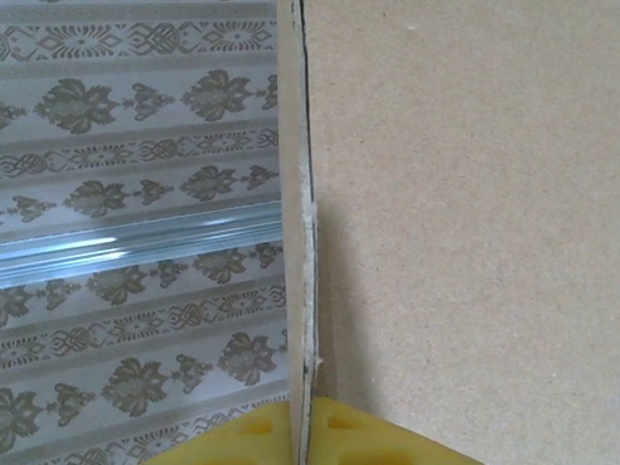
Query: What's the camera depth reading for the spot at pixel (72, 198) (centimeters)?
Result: 55.2 cm
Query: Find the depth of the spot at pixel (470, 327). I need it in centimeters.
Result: 14.8 cm
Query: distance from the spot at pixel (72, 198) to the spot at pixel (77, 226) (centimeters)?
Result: 5.5 cm
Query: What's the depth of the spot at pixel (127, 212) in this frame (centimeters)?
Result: 60.6 cm
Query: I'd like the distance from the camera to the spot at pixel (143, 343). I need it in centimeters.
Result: 58.2 cm
